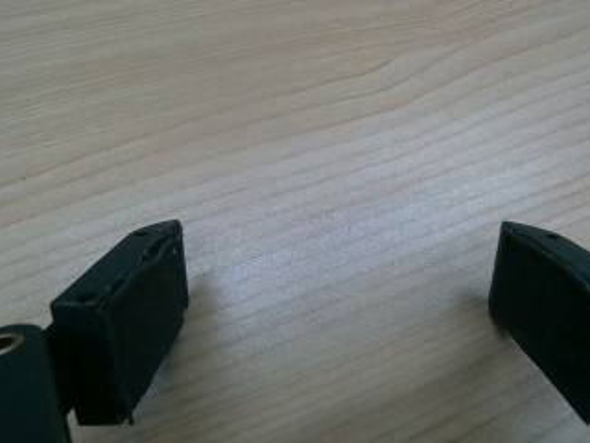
I need to know if point x=526, y=35 is closer than 0.31 meters to the camera. Answer: Yes
Estimate how far from the lens point x=515, y=274 is. Use m. Answer: 0.081 meters
For this image, determine the depth of point x=356, y=124. Use m. Answer: 0.131 meters
